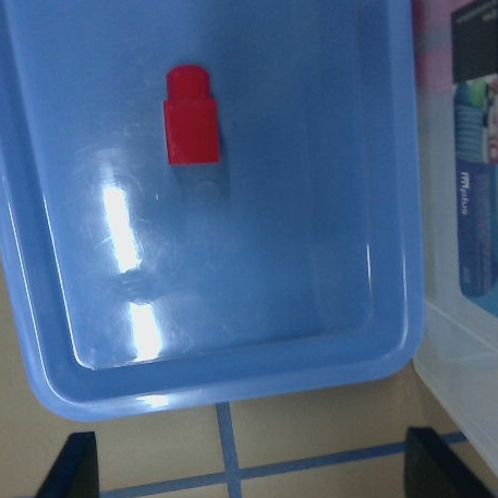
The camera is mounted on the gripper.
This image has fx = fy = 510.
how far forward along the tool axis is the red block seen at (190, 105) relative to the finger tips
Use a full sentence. The fingertips would draw even with the red block seen at (190, 105) after a forward move of 14.9 centimetres.
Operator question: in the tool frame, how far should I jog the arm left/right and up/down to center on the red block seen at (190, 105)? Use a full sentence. To line the gripper up with the red block seen at (190, 105) in its own frame, it should move 2.5 centimetres to the left and 13.2 centimetres up.
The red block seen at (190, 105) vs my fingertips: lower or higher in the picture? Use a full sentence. The red block seen at (190, 105) is higher in the picture.
